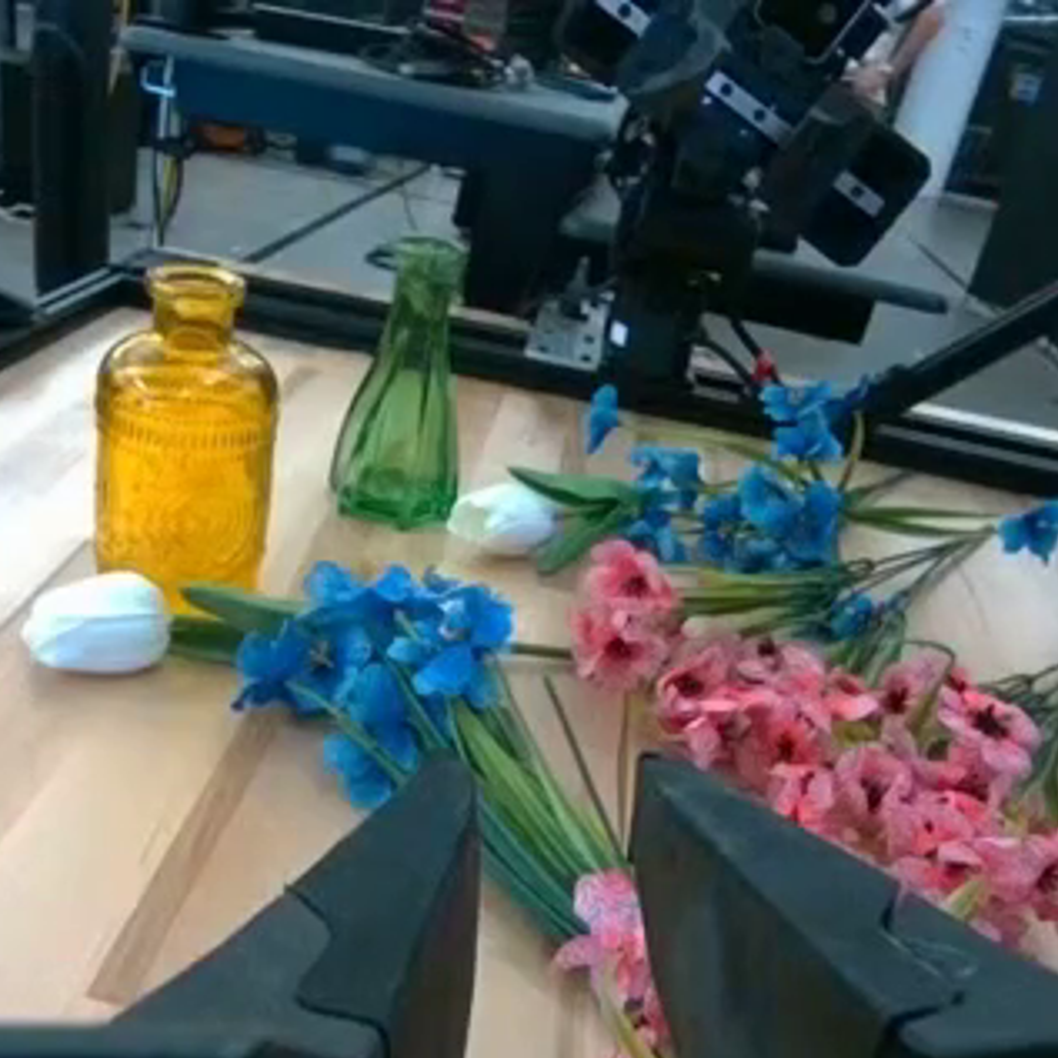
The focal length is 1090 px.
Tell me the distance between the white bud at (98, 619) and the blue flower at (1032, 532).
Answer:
About 38 cm.
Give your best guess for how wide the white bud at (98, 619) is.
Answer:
About 3 cm.
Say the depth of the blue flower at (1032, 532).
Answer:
About 46 cm.
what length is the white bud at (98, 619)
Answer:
About 5 cm.
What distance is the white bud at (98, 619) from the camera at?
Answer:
About 36 cm.
